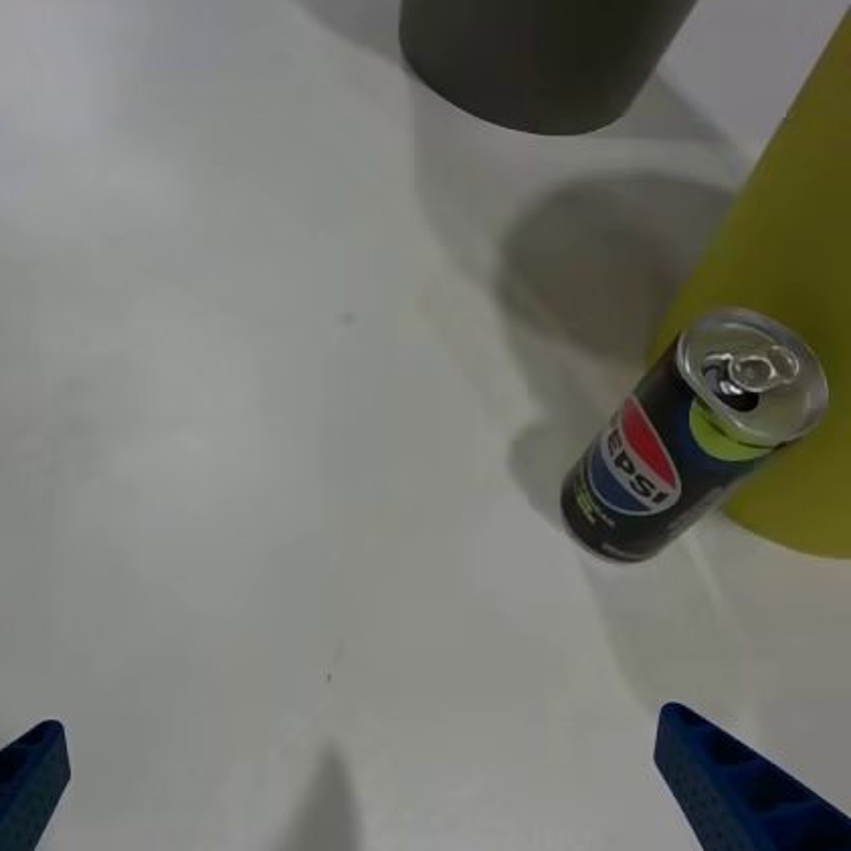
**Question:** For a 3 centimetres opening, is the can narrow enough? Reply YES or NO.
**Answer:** NO.

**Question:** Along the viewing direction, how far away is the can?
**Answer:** Approx. 25.1 centimetres.

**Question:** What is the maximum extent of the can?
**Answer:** Approx. 11.1 centimetres.

